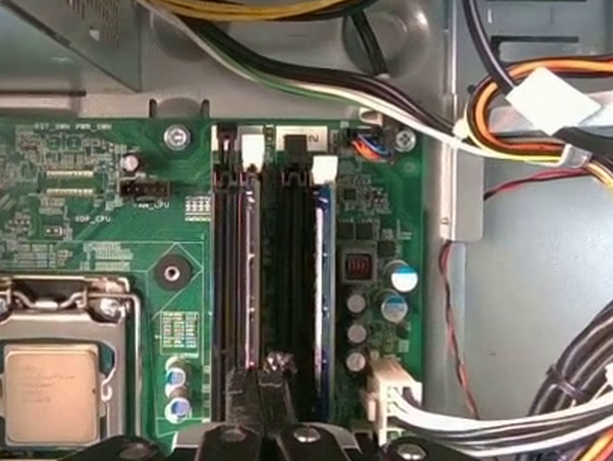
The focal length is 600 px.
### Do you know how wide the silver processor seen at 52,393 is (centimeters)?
About 3.0 cm

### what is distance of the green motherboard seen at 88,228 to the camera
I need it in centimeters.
About 19.2 cm

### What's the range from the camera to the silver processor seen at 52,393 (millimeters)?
About 187 mm

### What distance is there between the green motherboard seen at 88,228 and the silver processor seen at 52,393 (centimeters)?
About 5.3 cm

